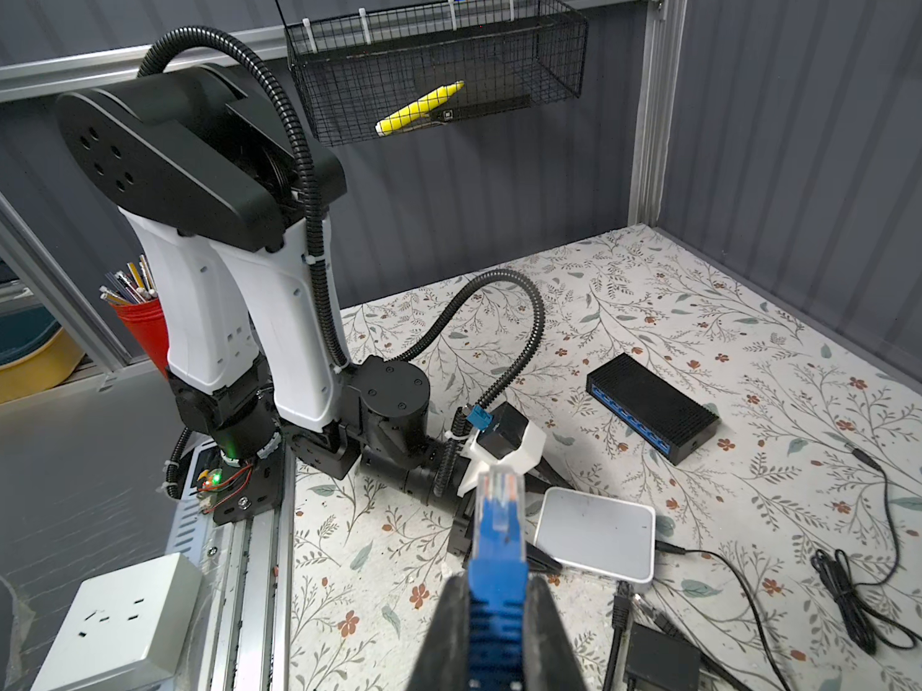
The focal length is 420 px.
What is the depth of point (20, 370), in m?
0.649
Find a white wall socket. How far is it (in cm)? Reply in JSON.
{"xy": [121, 636], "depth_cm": 33.9}
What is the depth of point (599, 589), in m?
0.366
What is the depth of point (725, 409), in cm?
49.7
